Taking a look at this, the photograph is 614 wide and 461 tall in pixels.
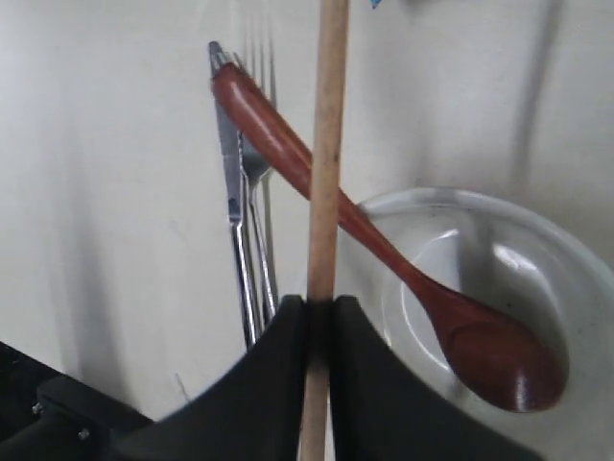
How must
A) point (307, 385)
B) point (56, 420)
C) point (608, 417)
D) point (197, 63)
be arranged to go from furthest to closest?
point (56, 420) > point (197, 63) > point (608, 417) > point (307, 385)

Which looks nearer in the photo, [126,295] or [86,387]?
[126,295]

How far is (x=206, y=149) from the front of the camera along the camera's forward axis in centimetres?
28.1

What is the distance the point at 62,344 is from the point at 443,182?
402mm

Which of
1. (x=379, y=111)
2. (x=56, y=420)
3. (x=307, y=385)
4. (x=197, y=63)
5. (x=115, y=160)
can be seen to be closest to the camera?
(x=307, y=385)

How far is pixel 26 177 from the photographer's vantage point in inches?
16.22

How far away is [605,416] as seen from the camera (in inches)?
6.89

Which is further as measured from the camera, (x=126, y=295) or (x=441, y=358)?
(x=126, y=295)

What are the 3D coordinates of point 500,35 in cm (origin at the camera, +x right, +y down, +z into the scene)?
(7.3, -6.6, 18.0)

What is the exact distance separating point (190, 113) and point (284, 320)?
209mm

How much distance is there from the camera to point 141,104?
305mm

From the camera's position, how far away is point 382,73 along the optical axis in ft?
0.687

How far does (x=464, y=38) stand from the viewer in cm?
18.7

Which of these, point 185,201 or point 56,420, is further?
point 56,420

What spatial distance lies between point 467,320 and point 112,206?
10.49 inches

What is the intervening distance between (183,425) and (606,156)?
0.170 metres

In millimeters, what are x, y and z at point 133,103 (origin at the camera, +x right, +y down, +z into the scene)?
(-112, -70, 309)

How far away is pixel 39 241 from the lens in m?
0.426

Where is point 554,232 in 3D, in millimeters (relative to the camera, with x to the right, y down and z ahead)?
(96, 9, 185)

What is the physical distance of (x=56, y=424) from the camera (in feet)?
1.348

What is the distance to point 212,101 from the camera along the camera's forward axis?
0.269 meters

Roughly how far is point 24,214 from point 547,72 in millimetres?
431

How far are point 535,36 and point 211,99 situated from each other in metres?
0.168
